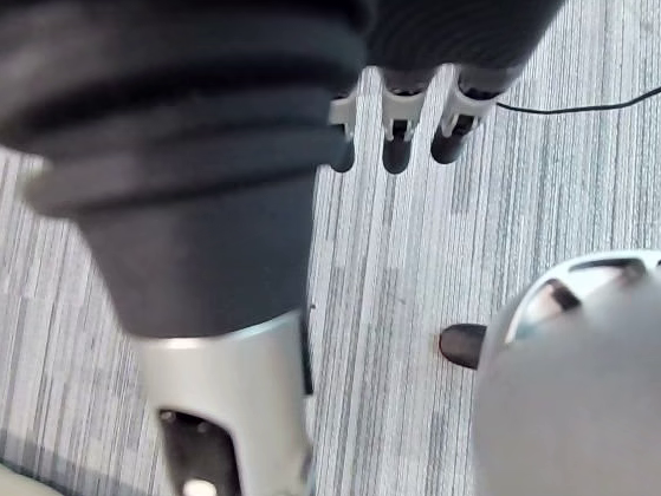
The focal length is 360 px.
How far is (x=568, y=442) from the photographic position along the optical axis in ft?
0.417

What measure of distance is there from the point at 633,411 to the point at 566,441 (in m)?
0.025

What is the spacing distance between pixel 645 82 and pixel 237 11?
69.0 cm

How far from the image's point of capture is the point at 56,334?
89.7 centimetres

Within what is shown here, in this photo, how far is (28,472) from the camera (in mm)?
850

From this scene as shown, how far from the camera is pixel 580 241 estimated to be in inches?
19.58

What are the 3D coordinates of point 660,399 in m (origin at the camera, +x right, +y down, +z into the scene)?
(0.107, 0.049, 0.111)

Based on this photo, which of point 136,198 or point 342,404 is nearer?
point 136,198

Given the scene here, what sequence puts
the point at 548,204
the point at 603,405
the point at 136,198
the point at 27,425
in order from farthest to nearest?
1. the point at 27,425
2. the point at 548,204
3. the point at 603,405
4. the point at 136,198

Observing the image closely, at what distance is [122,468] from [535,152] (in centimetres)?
97.8

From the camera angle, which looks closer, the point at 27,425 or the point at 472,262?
the point at 472,262

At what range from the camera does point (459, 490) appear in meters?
0.497

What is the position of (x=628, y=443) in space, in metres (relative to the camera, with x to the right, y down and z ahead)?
(0.095, 0.062, 0.109)

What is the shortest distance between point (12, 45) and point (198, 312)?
34mm

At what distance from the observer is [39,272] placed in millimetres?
967

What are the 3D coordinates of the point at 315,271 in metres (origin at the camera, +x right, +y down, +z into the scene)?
(-0.028, 0.042, 0.647)

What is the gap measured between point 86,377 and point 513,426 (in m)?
0.954

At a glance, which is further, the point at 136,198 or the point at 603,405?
the point at 603,405

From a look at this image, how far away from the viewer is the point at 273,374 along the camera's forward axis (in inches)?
1.88

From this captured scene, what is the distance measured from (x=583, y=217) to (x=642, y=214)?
0.229ft

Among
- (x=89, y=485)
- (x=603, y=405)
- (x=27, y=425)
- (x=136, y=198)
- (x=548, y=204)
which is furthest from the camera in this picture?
(x=27, y=425)

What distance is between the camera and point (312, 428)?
0.597 metres

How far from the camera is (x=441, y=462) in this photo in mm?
514
